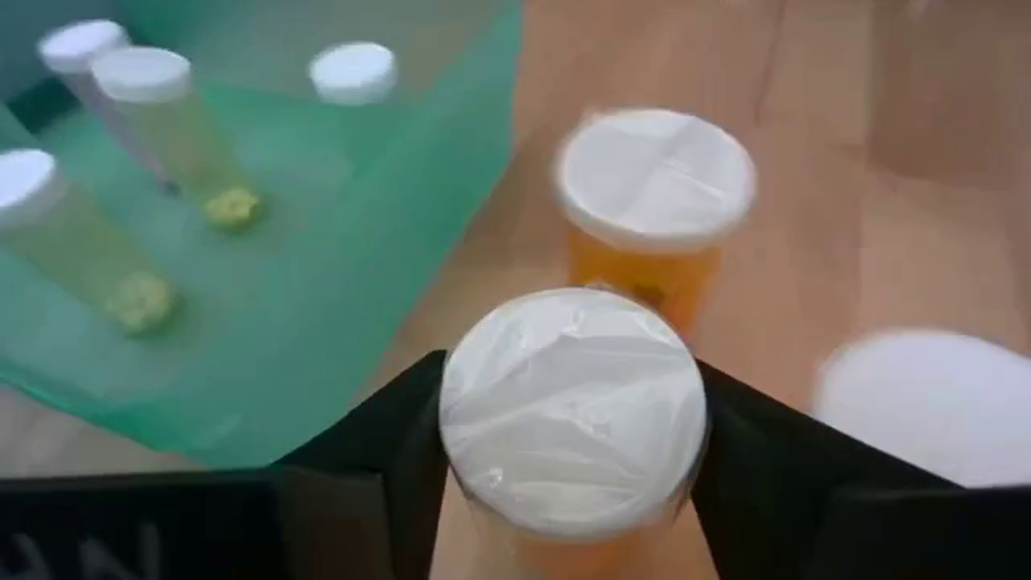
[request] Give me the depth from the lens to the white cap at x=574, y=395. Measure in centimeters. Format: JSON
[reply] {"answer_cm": 9}
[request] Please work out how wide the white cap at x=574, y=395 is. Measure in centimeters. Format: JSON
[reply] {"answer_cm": 4}
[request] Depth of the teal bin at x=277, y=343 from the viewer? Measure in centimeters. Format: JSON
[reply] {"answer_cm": 12}
